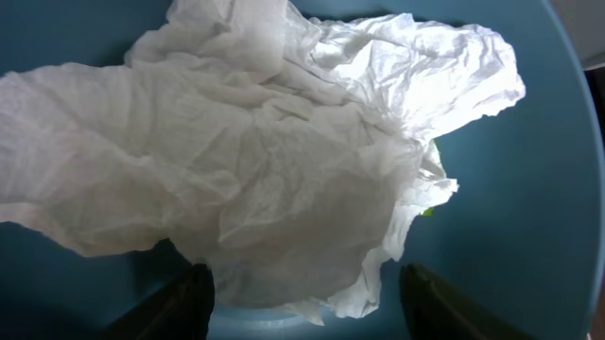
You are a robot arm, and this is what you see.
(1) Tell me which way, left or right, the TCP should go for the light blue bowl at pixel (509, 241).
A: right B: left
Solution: A: right
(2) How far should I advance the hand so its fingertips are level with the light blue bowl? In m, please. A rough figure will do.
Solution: 0.02 m.
